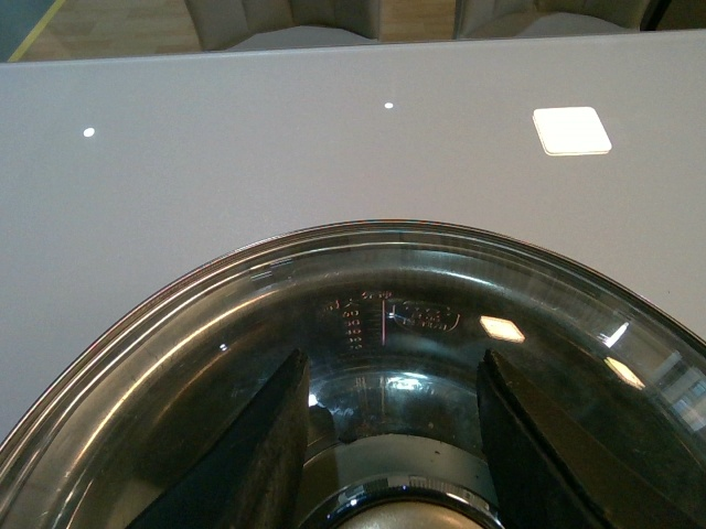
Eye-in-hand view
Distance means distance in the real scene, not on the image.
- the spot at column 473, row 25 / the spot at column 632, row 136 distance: 78.6 cm
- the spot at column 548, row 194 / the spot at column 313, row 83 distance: 27.6 cm
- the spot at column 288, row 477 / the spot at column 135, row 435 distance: 9.8 cm
